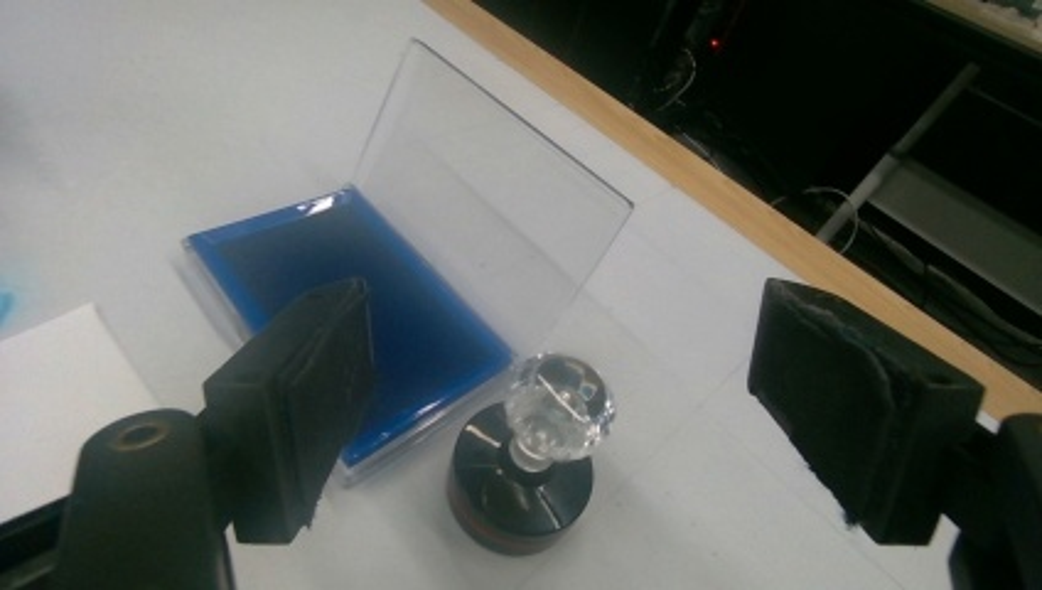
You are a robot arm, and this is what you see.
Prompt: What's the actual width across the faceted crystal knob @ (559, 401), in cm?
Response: 3 cm

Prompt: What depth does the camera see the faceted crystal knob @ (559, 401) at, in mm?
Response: 157 mm

